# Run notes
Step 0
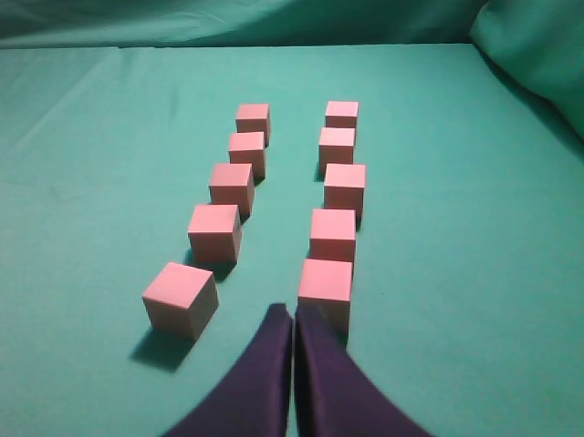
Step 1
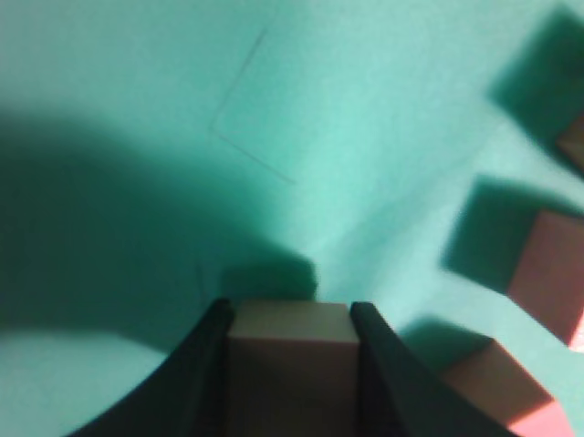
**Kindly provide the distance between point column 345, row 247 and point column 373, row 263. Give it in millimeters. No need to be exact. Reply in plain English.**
About 10 millimetres, straight-line.

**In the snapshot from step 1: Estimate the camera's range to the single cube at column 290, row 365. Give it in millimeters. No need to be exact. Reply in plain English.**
Somewhere near 96 millimetres.

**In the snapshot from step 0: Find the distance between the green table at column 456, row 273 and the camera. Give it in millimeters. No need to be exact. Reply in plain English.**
Somewhere near 298 millimetres.

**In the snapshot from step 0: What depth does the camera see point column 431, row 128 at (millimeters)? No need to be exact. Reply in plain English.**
That's 458 millimetres.

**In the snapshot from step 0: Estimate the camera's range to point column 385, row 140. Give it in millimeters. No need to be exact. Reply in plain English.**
Looks like 443 millimetres.

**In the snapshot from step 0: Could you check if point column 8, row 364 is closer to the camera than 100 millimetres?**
No.

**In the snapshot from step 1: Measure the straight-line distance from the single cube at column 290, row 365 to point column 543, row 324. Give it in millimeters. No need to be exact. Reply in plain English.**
I get 73 millimetres.

